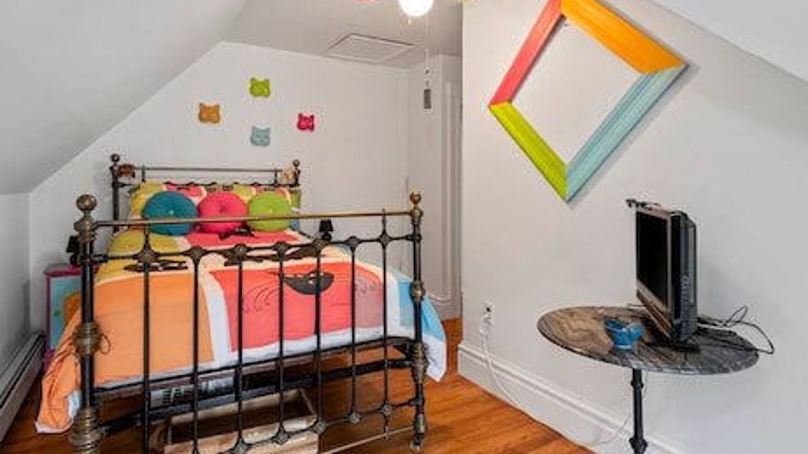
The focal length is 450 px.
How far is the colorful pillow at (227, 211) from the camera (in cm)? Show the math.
Opposite edges: (197, 211), (247, 211)
Real size: about 32.5 cm
Apparent size = 247 - 197 = 50 px
Distance = focal length * real size / apparent size = 450 * 32.5 / 50 = 292.5 cm
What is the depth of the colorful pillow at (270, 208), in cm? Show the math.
Opposite edges: (247, 210), (293, 210)
Real size: about 30.0 cm
Apparent size = 293 - 247 = 46 px
Distance = focal length * real size / apparent size = 450 * 30.0 / 46 = 293.5 cm
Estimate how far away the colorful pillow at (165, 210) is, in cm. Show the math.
Opposite edges: (140, 212), (197, 212)
Real size: about 35.1 cm
Apparent size = 197 - 140 = 57 px
Distance = focal length * real size / apparent size = 450 * 35.1 / 57 = 277.1 cm
